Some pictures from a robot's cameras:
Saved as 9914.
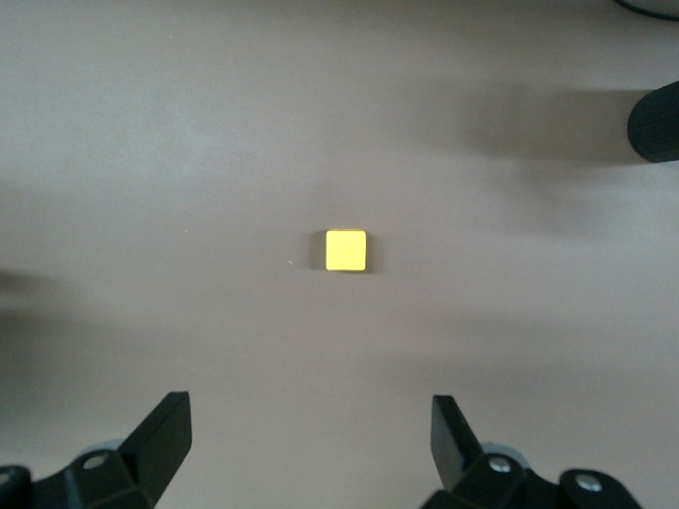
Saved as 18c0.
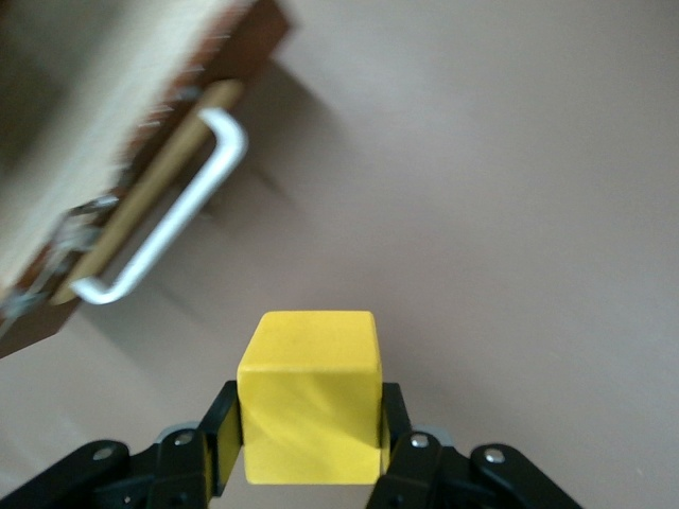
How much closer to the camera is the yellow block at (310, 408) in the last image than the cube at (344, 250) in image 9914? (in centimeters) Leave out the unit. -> 38
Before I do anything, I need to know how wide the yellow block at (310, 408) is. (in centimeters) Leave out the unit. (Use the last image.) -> 5
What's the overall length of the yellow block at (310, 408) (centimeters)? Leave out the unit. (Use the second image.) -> 7
